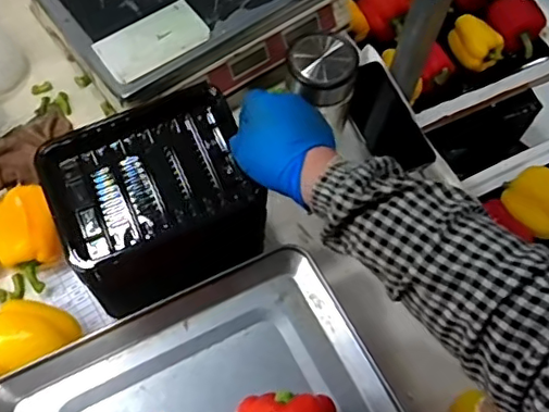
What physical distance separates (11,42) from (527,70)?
920mm

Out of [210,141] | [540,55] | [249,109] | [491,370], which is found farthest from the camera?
[540,55]

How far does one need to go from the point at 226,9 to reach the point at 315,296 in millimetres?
387

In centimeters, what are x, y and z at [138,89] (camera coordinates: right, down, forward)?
(-16.1, -13.7, 71.9)

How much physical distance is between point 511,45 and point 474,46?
9.2cm

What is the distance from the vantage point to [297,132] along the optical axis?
500 mm

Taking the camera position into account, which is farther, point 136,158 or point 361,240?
point 136,158

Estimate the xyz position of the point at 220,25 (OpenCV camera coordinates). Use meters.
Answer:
(-0.067, -0.222, 0.755)

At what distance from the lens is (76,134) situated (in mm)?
576

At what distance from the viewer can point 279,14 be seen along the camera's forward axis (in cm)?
77.3

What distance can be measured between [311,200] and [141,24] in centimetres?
40.5

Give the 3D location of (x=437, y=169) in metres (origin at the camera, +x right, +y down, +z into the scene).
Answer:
(0.205, -0.047, 0.785)

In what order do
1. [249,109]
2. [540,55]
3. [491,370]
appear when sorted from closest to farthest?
[491,370] < [249,109] < [540,55]

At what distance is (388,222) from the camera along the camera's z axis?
43.8 centimetres

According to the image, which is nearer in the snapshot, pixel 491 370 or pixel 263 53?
pixel 491 370

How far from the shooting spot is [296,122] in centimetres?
50.9

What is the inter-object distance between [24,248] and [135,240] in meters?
0.180

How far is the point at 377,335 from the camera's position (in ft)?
2.223

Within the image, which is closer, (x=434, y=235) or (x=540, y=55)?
(x=434, y=235)

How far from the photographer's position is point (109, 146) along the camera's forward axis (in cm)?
59.2

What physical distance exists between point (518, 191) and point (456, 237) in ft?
1.932

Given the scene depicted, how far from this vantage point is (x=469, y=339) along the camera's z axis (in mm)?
408

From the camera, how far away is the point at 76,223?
551mm
